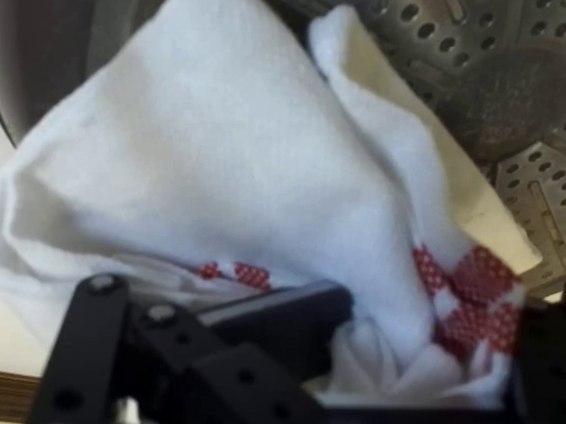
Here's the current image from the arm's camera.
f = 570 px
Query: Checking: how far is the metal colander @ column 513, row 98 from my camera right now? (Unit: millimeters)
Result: 169 mm.
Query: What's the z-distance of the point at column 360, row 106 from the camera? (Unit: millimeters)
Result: 135 mm.
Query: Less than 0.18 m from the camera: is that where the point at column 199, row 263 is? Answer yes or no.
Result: Yes.
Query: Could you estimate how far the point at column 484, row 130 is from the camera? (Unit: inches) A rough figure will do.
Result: 7 in.
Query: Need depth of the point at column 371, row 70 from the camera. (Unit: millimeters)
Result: 142 mm.
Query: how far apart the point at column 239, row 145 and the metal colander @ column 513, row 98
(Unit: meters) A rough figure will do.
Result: 0.08 m.
